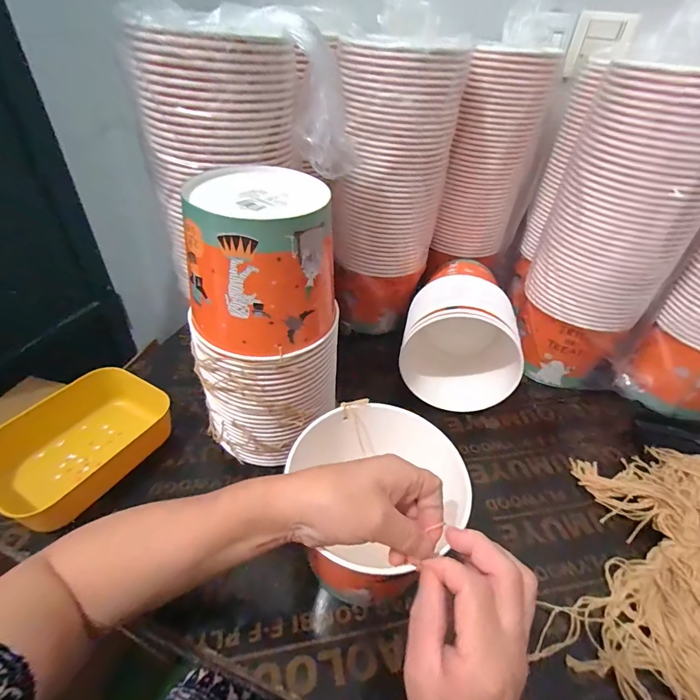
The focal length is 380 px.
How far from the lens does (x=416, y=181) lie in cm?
54.4

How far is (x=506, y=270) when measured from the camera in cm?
75.0

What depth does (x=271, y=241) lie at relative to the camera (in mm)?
315

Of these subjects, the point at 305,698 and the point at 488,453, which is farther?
the point at 488,453

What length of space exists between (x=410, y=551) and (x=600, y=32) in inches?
31.51

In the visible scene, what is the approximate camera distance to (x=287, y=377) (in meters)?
0.403

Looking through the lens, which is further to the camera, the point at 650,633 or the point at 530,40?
the point at 530,40

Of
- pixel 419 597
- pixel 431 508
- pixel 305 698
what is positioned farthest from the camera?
pixel 305 698

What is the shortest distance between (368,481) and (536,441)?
15.29 inches

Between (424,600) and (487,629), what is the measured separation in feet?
0.142

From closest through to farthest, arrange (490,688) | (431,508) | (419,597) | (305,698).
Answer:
(490,688) → (419,597) → (431,508) → (305,698)

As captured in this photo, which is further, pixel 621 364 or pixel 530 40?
pixel 621 364

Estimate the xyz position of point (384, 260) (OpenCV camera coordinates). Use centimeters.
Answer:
(5.6, -14.6, 62.0)

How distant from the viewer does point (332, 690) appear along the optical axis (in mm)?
335

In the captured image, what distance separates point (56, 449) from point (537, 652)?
0.586m

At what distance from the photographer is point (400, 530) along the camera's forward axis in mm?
265

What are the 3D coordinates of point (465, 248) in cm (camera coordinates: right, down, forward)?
(21.0, -18.3, 69.5)

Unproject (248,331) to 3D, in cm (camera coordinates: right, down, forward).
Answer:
(-9.6, -1.7, 36.5)

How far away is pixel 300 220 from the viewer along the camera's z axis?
319mm

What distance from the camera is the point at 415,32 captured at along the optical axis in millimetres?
610

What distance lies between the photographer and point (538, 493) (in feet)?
1.623

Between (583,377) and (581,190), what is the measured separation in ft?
0.993

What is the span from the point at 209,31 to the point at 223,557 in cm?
44.7
